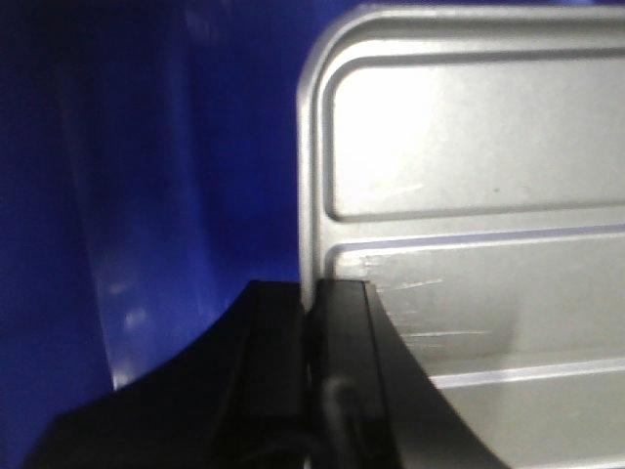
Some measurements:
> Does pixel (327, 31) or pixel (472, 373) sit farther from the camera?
Pixel (472, 373).
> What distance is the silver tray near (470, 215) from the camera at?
12.4 centimeters.
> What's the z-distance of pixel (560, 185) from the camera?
12.5 centimeters.
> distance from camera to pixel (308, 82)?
10.7 centimeters.
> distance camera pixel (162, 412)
6.2 centimeters.
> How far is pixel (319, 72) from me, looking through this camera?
10.7 centimeters.
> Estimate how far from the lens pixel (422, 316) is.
13.1 centimeters.
